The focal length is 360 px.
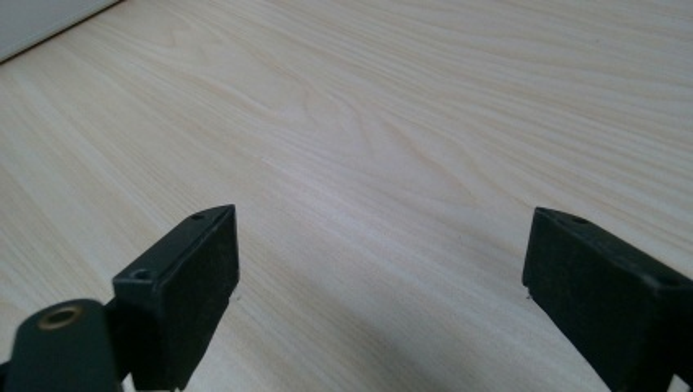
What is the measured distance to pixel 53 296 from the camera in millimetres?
158

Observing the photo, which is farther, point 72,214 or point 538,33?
point 538,33

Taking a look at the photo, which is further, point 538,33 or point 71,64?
point 71,64

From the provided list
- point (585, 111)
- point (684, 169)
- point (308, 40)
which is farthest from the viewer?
point (308, 40)

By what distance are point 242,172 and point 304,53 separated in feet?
0.335

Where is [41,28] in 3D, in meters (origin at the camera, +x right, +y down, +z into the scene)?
(-0.232, -0.128, 0.270)

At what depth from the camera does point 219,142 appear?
200 millimetres

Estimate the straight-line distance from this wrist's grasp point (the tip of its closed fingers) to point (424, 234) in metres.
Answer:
0.053

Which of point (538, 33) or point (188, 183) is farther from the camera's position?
point (538, 33)

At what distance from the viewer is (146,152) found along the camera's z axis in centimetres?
20.1

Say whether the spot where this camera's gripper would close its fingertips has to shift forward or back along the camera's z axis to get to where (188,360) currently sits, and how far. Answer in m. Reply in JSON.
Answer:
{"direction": "back", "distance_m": 0.044}

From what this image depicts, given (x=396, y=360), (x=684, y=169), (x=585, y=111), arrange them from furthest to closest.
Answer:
(x=585, y=111)
(x=684, y=169)
(x=396, y=360)

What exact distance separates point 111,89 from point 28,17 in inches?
3.99

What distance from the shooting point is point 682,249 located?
0.143m

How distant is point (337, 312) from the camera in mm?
142

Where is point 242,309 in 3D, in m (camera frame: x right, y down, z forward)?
(-0.043, 0.047, 0.147)

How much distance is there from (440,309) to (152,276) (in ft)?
0.360

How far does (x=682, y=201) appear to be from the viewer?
15.5 cm

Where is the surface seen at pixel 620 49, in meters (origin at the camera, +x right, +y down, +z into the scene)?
(0.165, -0.088, 0.212)

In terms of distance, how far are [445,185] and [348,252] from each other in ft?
0.188

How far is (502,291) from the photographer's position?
141 mm

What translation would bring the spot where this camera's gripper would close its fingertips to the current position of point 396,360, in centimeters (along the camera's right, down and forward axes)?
(1.0, 5.4, 1.9)

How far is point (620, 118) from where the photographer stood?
183 mm

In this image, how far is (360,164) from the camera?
18.3 centimetres

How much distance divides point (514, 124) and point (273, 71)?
0.489 feet

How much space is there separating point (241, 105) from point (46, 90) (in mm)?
147

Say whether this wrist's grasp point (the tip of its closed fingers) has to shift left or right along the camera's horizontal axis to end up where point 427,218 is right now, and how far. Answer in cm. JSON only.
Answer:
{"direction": "right", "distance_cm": 2.8}
